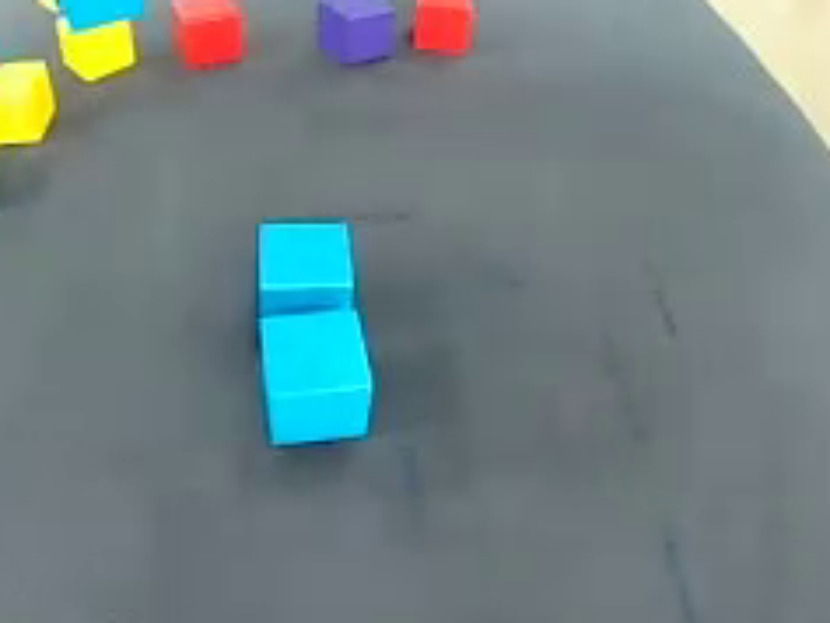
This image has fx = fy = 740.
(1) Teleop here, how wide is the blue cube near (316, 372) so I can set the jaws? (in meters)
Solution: roughly 0.031 m
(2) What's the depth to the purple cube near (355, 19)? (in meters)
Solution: roughly 0.340 m
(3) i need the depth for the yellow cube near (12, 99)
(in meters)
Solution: roughly 0.304 m
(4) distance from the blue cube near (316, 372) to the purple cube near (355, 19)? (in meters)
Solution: roughly 0.228 m
